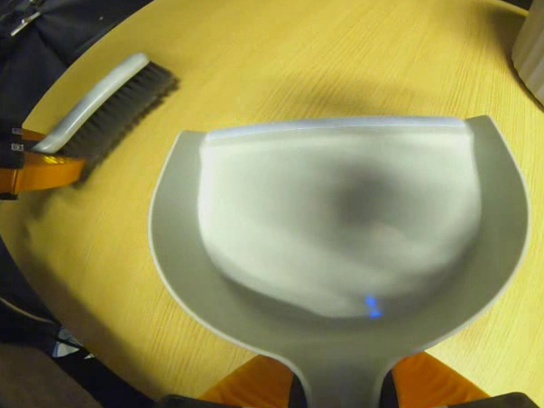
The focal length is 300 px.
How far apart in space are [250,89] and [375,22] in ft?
0.58

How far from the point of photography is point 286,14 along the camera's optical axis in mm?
287

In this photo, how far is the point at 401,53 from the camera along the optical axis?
0.23 m

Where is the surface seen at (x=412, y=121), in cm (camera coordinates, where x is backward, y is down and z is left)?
(-15.4, -5.9, -8.3)

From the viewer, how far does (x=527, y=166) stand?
16.7 centimetres

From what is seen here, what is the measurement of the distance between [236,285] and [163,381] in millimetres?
127

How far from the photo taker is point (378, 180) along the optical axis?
16.1 centimetres

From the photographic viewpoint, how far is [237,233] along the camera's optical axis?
0.18 meters

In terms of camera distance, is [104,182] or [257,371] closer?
[257,371]

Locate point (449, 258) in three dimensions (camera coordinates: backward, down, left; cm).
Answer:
(-13.9, 3.6, -10.0)

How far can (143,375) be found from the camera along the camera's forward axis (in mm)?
185

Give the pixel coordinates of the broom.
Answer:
(111, 106)

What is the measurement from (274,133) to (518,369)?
0.27m

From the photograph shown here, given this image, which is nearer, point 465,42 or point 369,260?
point 369,260

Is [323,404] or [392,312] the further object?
[392,312]

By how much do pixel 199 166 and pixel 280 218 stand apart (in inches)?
2.74

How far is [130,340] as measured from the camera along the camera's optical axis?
0.638 ft

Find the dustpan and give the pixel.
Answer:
[341,214]

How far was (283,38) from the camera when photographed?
0.27m
